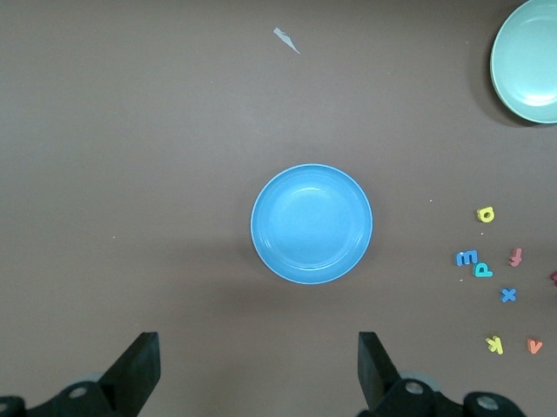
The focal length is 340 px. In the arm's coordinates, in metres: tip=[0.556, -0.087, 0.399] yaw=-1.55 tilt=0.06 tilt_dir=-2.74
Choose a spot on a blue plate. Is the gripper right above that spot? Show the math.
Blue plate: pixel (311, 222)
Spot straight below the gripper: (269, 216)
Offset right in the image ≈ 0.069 m
Offset up in the image ≈ -0.013 m
Image right, in the arm's axes = (cos(yaw), sin(yaw)) = (cos(-1.55), sin(-1.55)) = (0.021, -1.000)
Image up, in the arm's axes = (-sin(yaw), cos(yaw)) = (1.000, 0.021)
Move = offset right × image right + offset up × image up = 0.069 × (0.021, -1.000) + (-0.013) × (1.000, 0.021) = (-0.012, -0.069) m
Target = tip + move = (0.556, -0.087) + (-0.012, -0.069) = (0.544, -0.156) m
Length of the move = √((-0.012)² + (-0.069)²) = 0.070 m
Lined up (within 0.02 m)? 0.070 ≥ 0.02, so no
